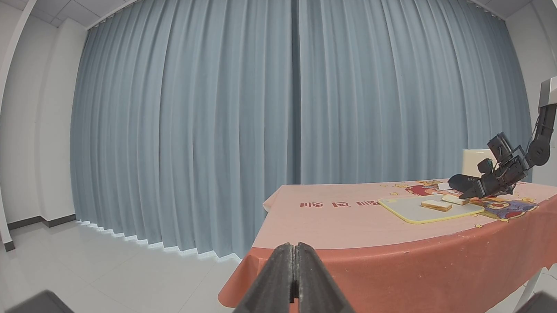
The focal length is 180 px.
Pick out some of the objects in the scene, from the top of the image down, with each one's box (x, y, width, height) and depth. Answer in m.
yellow-edged cutting board: [379, 194, 105, 30], 0.394 m
bread slice: [421, 200, 31, 12], 0.369 m

